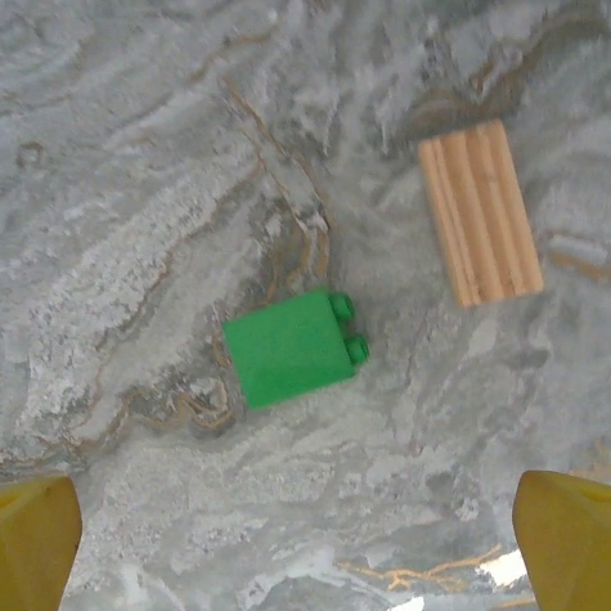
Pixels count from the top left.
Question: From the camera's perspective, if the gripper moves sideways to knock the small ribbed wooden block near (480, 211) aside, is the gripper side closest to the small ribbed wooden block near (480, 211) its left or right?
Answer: right

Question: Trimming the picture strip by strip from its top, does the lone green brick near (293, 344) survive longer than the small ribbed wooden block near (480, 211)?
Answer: yes

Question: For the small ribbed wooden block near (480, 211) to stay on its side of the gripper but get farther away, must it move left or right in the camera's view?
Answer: right

